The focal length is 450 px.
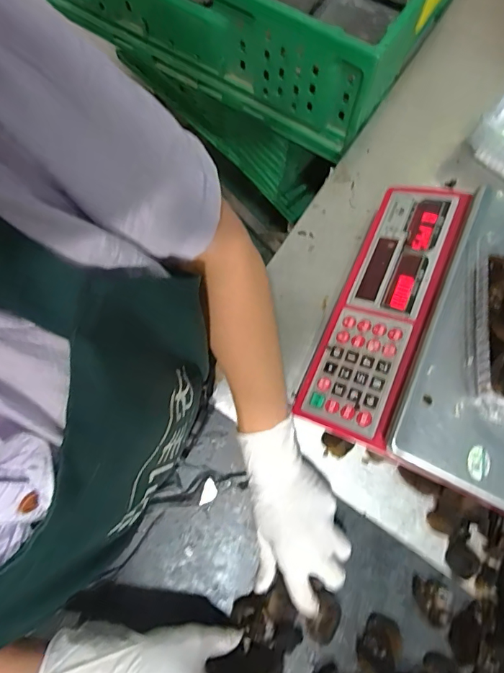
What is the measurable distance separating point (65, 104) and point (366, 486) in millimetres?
451

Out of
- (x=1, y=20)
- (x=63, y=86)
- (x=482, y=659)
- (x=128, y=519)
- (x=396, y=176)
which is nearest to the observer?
(x=1, y=20)

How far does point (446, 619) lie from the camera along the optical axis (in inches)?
18.40

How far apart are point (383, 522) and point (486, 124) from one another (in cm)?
47.2

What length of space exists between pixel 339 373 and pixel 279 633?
0.246m

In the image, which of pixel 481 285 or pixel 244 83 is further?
pixel 244 83

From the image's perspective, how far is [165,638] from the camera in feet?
1.333

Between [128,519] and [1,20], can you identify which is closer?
[1,20]

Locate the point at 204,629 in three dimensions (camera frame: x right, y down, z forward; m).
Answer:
(-0.039, 0.242, 0.423)

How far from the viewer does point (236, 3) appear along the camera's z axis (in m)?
0.506

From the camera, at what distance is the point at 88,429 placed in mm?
242

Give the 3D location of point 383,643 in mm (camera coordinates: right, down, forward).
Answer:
(125, 282, 466)

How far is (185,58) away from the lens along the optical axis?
2.118ft

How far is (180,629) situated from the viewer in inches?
16.34

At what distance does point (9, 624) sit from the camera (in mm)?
306

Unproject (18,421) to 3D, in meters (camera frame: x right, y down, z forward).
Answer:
(-0.107, 0.036, 0.217)

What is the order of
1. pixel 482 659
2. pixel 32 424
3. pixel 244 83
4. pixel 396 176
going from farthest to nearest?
pixel 244 83
pixel 396 176
pixel 482 659
pixel 32 424

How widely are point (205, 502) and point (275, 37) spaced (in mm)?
545

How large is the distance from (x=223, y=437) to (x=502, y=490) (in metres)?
0.266

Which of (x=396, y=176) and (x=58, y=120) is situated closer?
(x=58, y=120)

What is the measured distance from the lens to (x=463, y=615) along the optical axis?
47.0 cm

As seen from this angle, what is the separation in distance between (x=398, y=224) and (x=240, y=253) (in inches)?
9.49

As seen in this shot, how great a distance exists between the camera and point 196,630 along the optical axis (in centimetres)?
42.0
